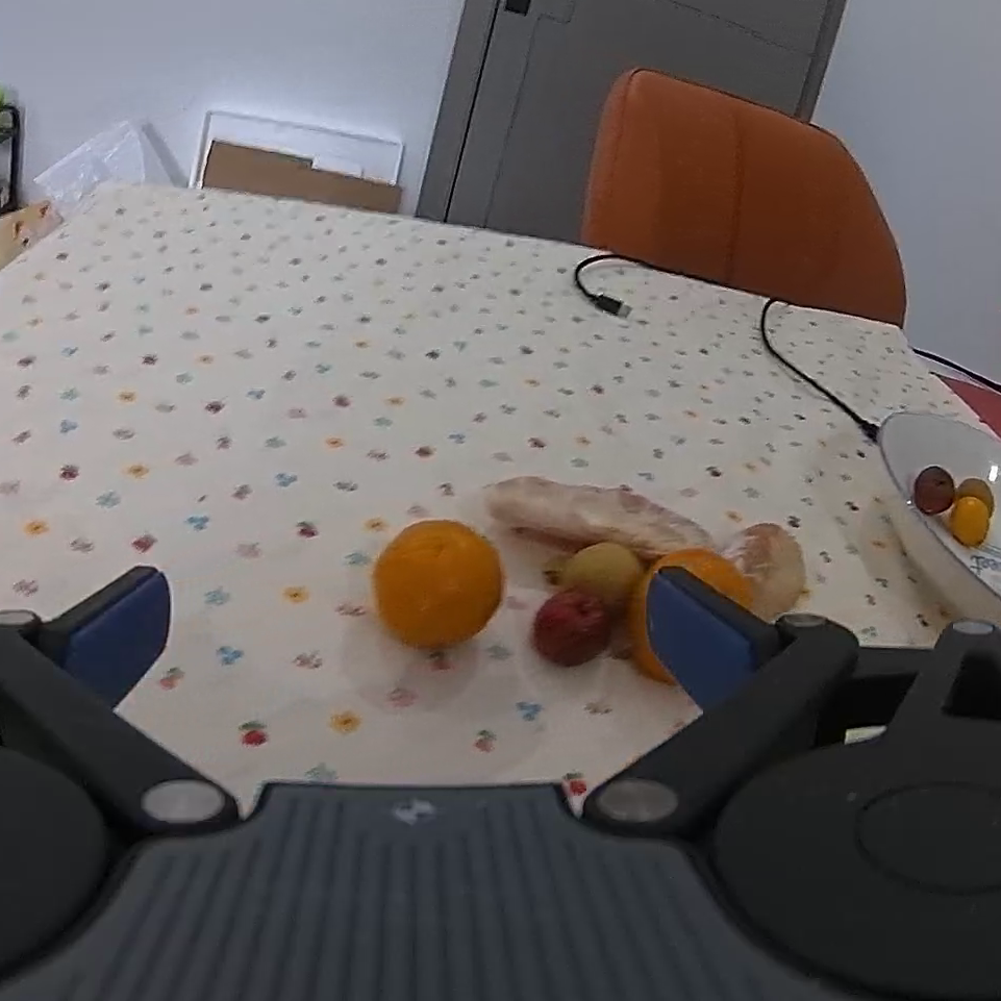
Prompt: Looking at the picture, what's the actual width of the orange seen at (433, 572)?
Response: About 39 mm.

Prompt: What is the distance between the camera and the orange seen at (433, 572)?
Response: Estimated at 218 mm.

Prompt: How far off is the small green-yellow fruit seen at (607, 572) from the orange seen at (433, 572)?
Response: roughly 64 mm

